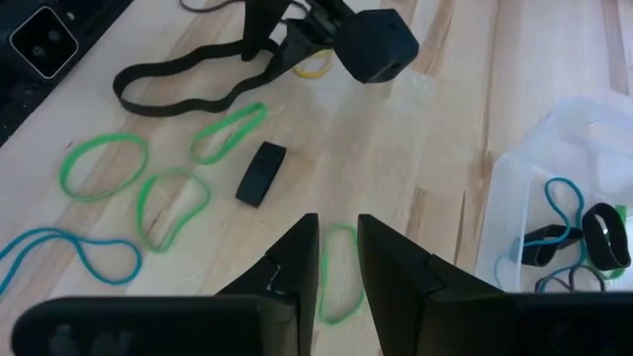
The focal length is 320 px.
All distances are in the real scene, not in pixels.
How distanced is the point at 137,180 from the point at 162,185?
1.9cm

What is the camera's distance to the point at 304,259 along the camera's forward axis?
0.072m

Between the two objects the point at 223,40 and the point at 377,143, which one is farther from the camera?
the point at 223,40

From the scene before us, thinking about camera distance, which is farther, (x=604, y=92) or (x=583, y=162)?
(x=604, y=92)

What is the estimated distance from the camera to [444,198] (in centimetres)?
28.0

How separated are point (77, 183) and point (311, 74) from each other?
216 mm

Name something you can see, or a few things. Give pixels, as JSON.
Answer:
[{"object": "blue band", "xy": [81, 254]}]

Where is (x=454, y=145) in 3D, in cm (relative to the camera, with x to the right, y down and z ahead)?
(13.2, -2.9, 30.3)

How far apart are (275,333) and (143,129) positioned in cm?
27.1

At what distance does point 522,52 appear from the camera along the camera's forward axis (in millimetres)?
369

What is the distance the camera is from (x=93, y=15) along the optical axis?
302 millimetres

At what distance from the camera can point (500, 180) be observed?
295 millimetres

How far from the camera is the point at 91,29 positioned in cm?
29.5

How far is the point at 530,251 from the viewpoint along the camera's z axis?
9.70 inches

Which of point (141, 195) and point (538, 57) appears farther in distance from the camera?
point (538, 57)

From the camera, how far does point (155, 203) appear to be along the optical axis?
243mm

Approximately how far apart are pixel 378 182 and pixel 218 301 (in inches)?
9.86

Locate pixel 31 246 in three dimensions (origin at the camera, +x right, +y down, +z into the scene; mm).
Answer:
(-195, 48, 220)
